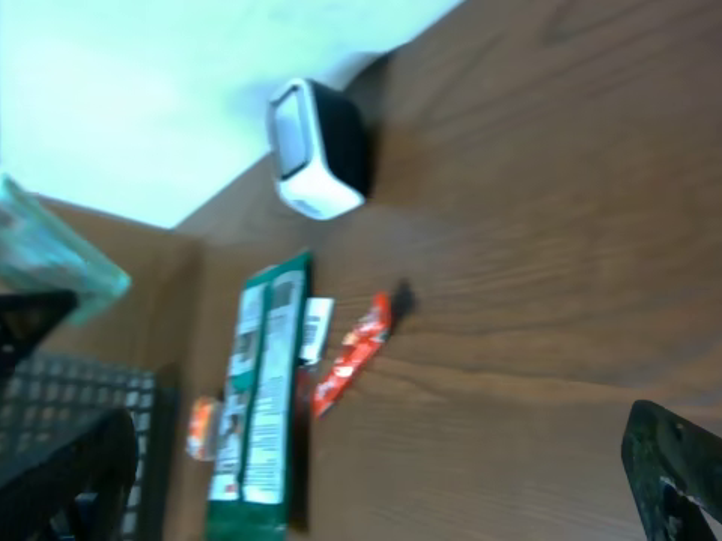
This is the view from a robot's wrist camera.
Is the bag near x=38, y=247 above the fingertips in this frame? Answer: Yes.
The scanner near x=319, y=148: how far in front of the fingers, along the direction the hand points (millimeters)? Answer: 394 mm or so.
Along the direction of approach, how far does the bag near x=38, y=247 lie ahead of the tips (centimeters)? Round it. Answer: About 29 cm.
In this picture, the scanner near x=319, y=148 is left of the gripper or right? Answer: Pretty sure it's left.
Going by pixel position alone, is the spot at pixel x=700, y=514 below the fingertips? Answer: Yes.
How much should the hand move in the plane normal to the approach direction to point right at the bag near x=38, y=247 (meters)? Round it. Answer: Move 0.27 m left and 0.07 m down.
